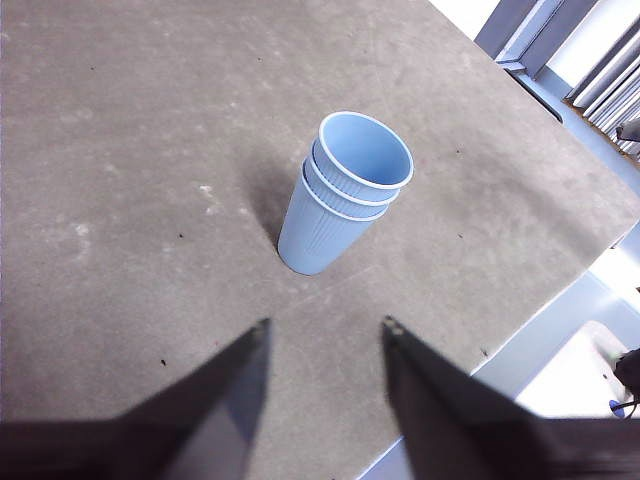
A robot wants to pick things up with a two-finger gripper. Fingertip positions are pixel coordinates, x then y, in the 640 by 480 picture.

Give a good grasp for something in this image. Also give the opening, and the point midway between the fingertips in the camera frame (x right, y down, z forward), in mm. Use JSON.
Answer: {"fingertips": [[306, 142], [400, 200]], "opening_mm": 90, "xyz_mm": [21, -57, 372]}

